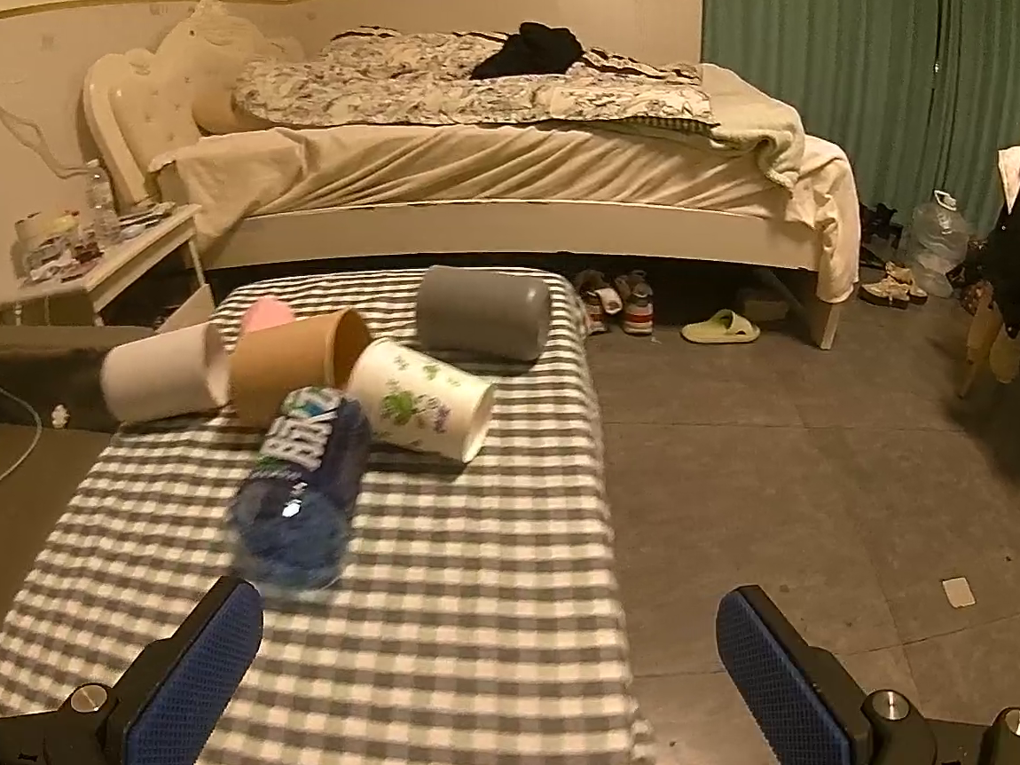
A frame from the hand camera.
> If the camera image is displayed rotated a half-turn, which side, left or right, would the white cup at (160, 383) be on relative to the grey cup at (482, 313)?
right
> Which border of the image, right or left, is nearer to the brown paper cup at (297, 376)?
left
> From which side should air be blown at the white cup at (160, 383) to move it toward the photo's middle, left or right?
left
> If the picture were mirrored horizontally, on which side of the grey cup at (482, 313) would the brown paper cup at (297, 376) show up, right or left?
right
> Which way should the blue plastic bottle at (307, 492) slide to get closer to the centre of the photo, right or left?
right
